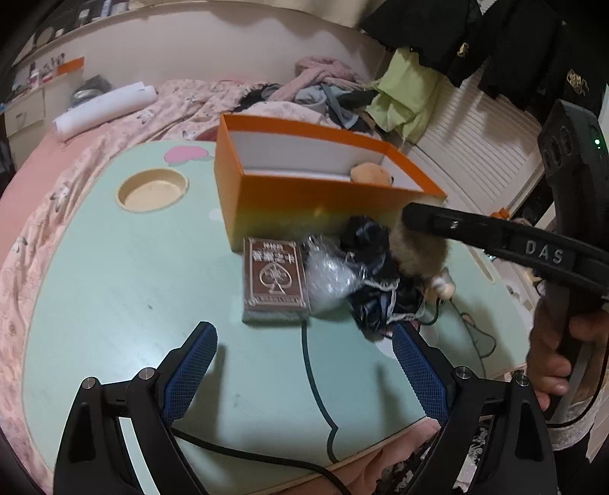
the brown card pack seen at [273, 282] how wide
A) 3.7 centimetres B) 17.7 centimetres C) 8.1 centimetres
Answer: A) 3.7 centimetres
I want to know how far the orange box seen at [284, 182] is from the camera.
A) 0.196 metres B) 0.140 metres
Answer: B) 0.140 metres
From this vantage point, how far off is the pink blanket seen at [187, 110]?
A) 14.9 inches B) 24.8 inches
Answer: B) 24.8 inches
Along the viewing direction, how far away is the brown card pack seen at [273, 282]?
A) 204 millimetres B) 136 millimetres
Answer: B) 136 millimetres
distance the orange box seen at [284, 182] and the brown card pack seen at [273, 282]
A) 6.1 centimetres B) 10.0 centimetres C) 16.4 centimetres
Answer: A) 6.1 centimetres
